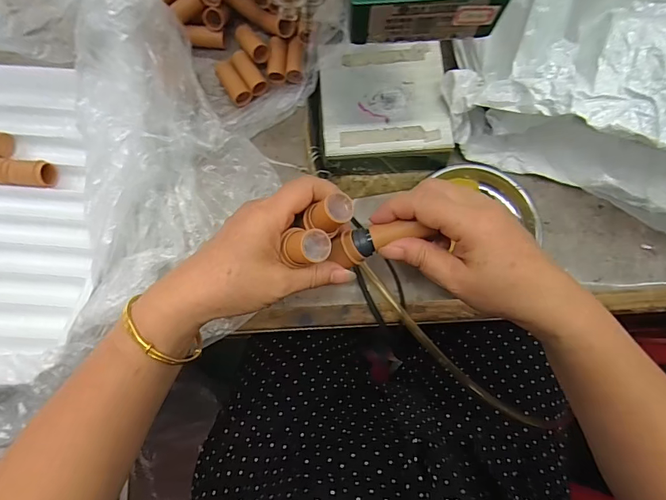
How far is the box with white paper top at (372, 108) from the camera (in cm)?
41.6
